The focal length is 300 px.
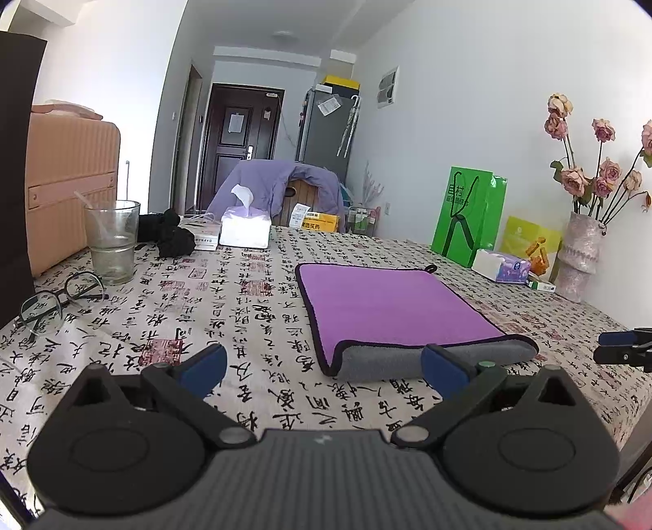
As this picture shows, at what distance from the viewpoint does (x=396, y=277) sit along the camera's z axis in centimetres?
57.1

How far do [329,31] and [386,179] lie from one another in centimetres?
243.7

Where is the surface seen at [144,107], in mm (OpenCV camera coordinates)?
(-1655, -1507, 2142)

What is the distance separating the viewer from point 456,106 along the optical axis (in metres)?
1.360

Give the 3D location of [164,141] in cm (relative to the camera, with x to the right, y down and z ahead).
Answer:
(-164.7, -133.5, 262.2)

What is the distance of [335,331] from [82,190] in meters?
0.464

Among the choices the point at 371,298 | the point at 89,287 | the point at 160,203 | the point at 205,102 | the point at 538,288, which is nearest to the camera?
the point at 89,287

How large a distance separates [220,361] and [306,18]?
3.959m

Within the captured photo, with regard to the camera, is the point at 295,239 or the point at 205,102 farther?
the point at 205,102

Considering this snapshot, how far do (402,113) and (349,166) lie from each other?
125.1cm

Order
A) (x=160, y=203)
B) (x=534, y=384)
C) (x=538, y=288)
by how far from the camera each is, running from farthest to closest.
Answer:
(x=160, y=203), (x=538, y=288), (x=534, y=384)

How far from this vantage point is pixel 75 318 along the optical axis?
0.827 feet

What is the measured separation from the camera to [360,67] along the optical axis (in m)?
3.074

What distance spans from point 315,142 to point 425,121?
1.673 metres

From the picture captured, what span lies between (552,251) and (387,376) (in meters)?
0.807

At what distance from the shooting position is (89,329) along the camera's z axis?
243 millimetres

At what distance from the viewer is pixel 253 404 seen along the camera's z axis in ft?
0.716

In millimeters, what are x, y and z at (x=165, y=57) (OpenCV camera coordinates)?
(-1460, -1969, 2006)

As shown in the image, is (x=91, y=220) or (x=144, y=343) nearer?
(x=144, y=343)

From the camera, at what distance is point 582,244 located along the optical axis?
23.47 inches

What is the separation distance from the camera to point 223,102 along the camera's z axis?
4183mm

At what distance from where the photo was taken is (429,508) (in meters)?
0.037

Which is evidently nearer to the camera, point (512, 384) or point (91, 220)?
point (512, 384)
